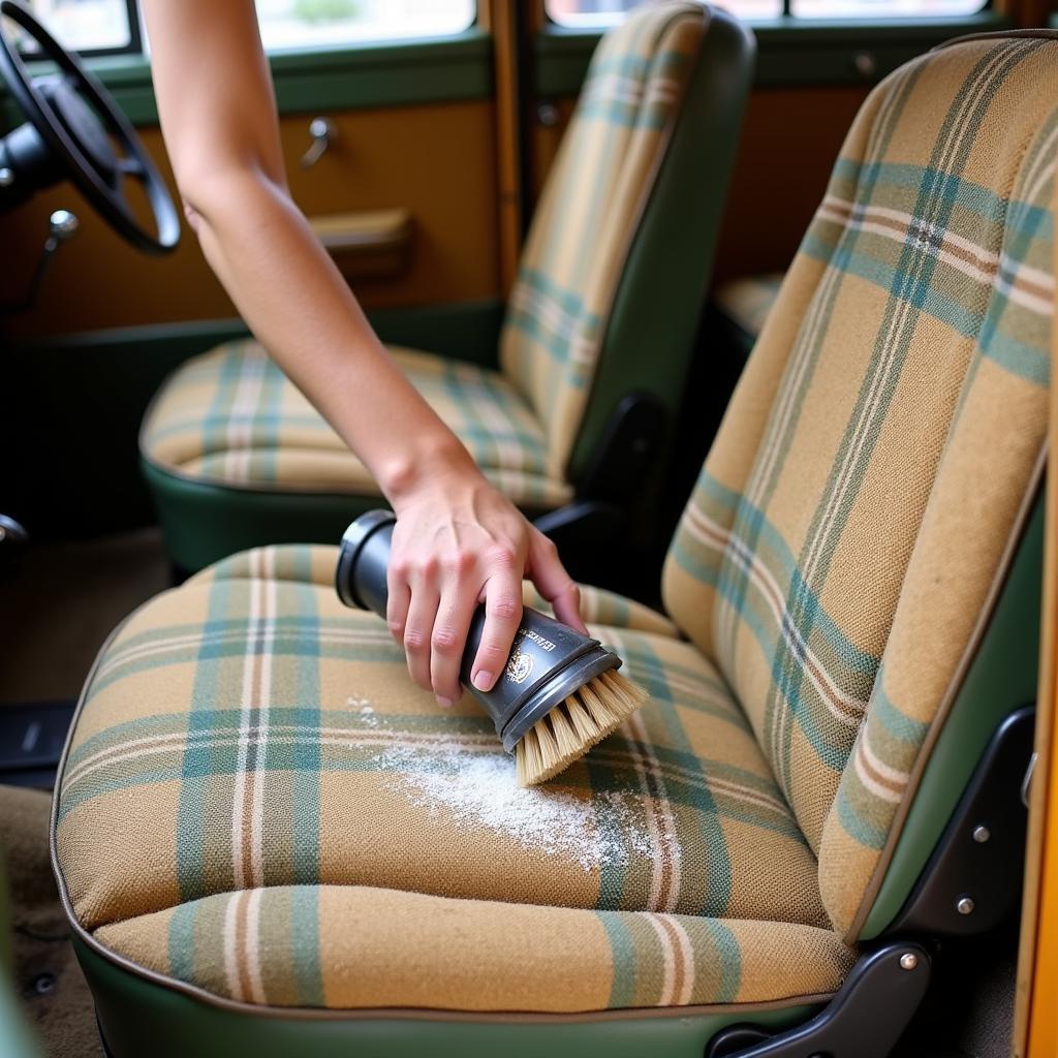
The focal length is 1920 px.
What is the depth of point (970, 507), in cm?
99.7
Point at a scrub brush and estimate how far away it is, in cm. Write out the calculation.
Location: (533, 676)
Edges: (343, 542), (608, 734)
Span in pixels = sqrt((608 - 343)^2 + (734 - 542)^2) = 327 px
Real span: about 19.2 cm
Depth = focal length * real span / span in pixels = 1920 * 19.2 / 327 = 112.7 cm
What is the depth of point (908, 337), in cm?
112.5
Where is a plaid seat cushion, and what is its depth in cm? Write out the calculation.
Location: (416, 820)
Edges: (68, 756), (817, 902)
Span in pixels = sqrt((817 - 68)^2 + (902 - 756)^2) = 763 px
Real span: about 44.6 cm
Depth = focal length * real span / span in pixels = 1920 * 44.6 / 763 = 112.2 cm
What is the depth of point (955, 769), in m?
1.03
